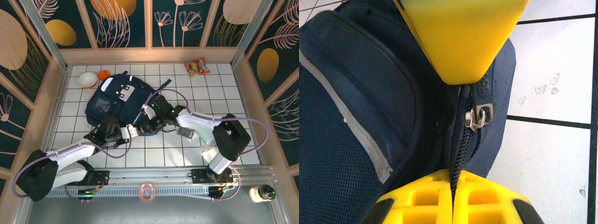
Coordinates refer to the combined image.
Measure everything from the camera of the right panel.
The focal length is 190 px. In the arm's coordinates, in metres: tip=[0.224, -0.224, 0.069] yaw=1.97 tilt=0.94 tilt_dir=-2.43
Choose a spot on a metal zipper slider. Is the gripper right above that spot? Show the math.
Metal zipper slider: at (478, 116)
Spot straight below the gripper: (479, 185)
Error right in the picture ≈ 0.021 m
Error up in the picture ≈ 0.025 m
Picture right, in the arm's axes = (cos(yaw), sin(yaw)) = (cos(1.97), sin(1.97)) = (-0.389, 0.921)
Picture up, in the arm's axes = (-sin(yaw), cos(yaw)) = (-0.921, -0.389)
Move = error right × picture right + error up × picture up = 0.021 × (-0.389, 0.921) + 0.025 × (-0.921, -0.389) = (-0.031, 0.010) m
Target = tip + move = (0.224, -0.224) + (-0.031, 0.010) = (0.193, -0.214) m
Length of the move = √((-0.031)² + 0.010²) = 0.033 m
Lined up (within 0.02 m)? 0.033 ≥ 0.02, so no
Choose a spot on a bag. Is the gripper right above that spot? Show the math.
Bag: at (360, 116)
Spot straight below the gripper: (479, 185)
Error right in the picture ≈ -0.058 m
Error up in the picture ≈ 0.040 m
Picture right, in the arm's axes = (cos(yaw), sin(yaw)) = (cos(1.97), sin(1.97)) = (-0.389, 0.921)
Picture up, in the arm's axes = (-sin(yaw), cos(yaw)) = (-0.921, -0.389)
Move = error right × picture right + error up × picture up = -0.058 × (-0.389, 0.921) + 0.040 × (-0.921, -0.389) = (-0.014, -0.069) m
Target = tip + move = (0.224, -0.224) + (-0.014, -0.069) = (0.210, -0.293) m
Length of the move = √((-0.014)² + (-0.069)²) = 0.070 m
Lined up (within 0.02 m)? 0.070 ≥ 0.02, so no
